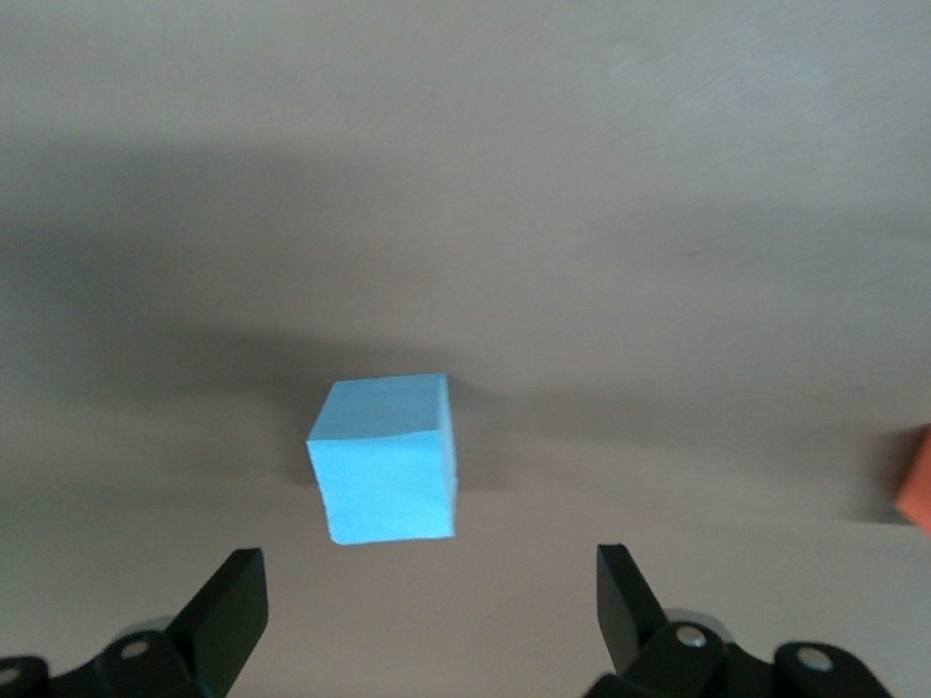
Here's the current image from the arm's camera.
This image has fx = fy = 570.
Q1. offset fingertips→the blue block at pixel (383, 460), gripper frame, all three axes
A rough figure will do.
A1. 25 millimetres left, 4 millimetres up and 80 millimetres forward.

